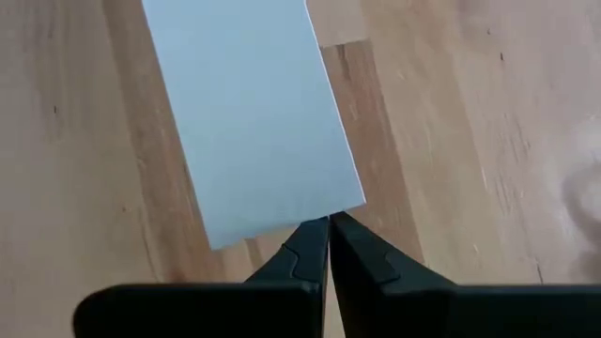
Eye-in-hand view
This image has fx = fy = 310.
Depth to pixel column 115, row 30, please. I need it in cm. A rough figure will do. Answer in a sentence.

The distance between the lens and pixel column 115, row 30 is 15 cm.

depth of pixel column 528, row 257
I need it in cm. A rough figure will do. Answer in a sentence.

In this image, the depth of pixel column 528, row 257 is roughly 17 cm.

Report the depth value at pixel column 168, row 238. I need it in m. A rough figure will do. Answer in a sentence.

The z-distance from the camera to pixel column 168, row 238 is 0.15 m.

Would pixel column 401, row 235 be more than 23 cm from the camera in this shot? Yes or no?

No.

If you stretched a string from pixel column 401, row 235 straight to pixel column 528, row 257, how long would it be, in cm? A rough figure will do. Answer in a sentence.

The vector from pixel column 401, row 235 to pixel column 528, row 257 has a length of 7 cm.

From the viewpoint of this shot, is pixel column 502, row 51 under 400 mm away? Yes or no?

Yes.

